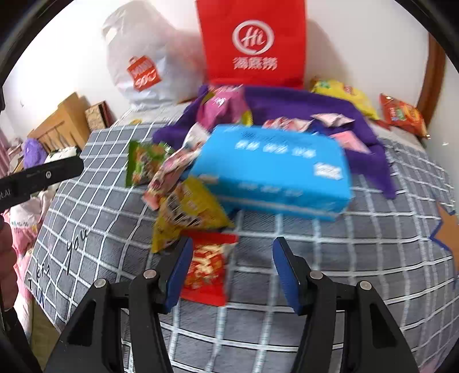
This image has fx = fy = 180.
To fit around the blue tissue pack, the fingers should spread 9 cm.
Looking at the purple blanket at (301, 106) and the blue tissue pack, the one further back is the purple blanket.
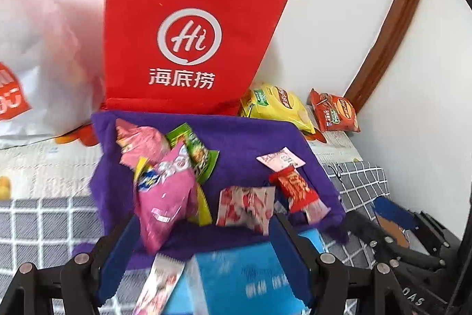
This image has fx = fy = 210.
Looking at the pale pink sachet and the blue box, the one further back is the pale pink sachet.
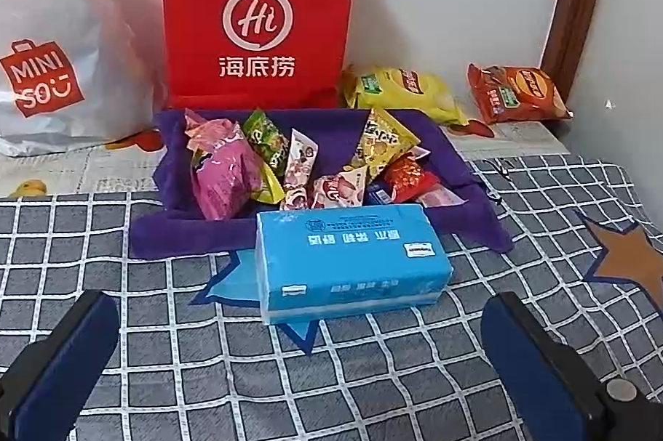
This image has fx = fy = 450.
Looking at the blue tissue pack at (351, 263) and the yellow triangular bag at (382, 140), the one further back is the yellow triangular bag.
